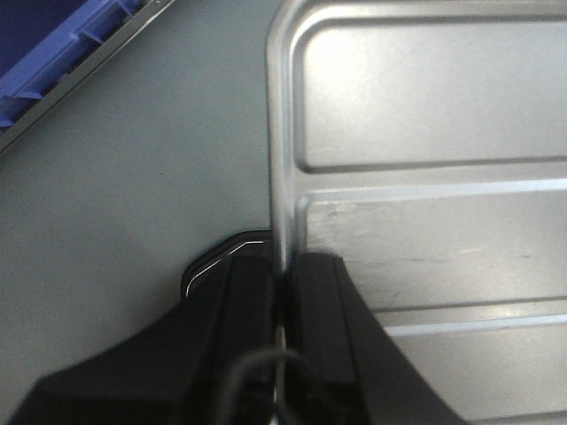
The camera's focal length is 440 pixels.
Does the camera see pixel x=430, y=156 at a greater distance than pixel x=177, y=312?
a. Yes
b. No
a
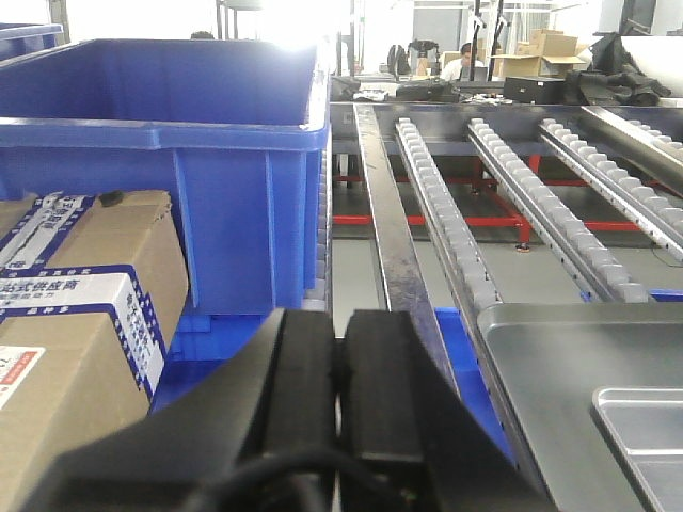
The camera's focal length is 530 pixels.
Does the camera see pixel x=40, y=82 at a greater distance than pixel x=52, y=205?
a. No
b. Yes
b
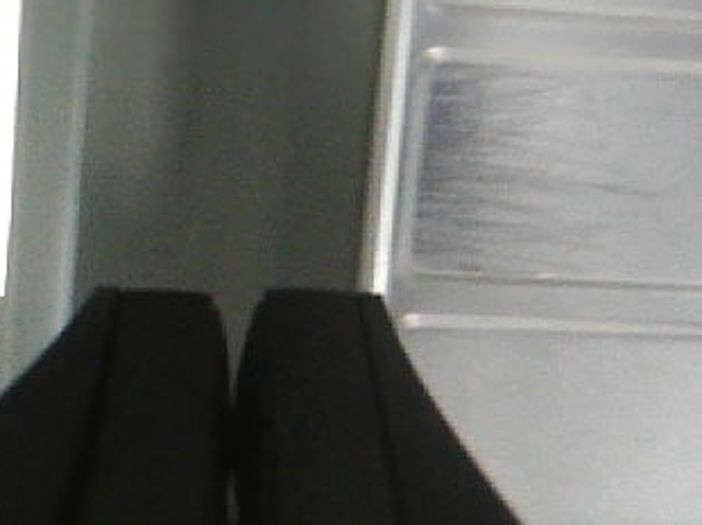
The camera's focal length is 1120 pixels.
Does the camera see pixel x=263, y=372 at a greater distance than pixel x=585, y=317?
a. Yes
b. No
b
